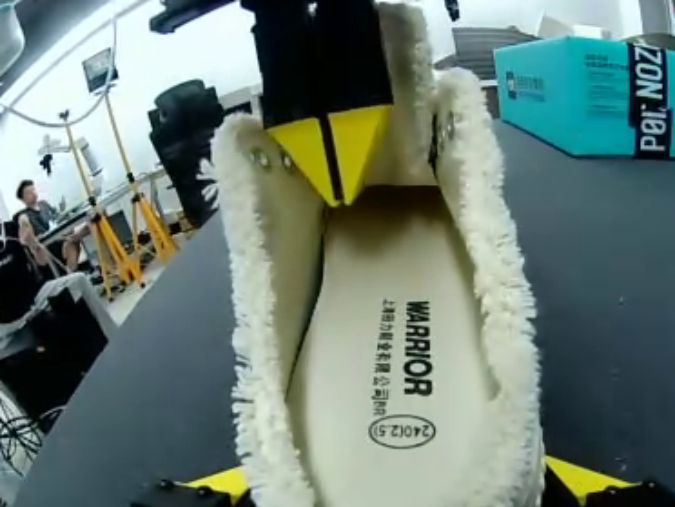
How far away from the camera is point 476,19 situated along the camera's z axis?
2.80 meters

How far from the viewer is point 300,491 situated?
0.07 meters

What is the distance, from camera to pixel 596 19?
2557mm

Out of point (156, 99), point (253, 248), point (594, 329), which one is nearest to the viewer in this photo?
point (253, 248)

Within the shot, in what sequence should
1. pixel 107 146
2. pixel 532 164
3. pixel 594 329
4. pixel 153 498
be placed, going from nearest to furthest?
pixel 153 498 → pixel 594 329 → pixel 532 164 → pixel 107 146

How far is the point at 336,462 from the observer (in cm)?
7.6

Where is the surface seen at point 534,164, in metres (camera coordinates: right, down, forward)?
(0.207, -0.105, 0.368)

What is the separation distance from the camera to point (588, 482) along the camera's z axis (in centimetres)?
6.5

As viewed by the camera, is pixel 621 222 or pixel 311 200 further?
pixel 621 222

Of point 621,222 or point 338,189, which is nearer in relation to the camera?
point 338,189

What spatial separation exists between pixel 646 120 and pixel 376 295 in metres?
0.43

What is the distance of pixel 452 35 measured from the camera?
2.74 metres

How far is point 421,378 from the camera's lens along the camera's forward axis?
9.1cm

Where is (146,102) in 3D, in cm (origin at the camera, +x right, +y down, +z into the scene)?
(-181.1, -144.9, 304.3)

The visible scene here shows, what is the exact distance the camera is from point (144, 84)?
2.98 metres

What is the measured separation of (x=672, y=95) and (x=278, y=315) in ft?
1.63

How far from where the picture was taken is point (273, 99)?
0.13 metres

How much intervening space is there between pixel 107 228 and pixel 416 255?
10.810ft

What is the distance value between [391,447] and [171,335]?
194mm

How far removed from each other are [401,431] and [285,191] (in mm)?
88

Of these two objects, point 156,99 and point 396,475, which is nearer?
point 396,475

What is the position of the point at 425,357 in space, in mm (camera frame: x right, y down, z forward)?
(23, 27, 97)
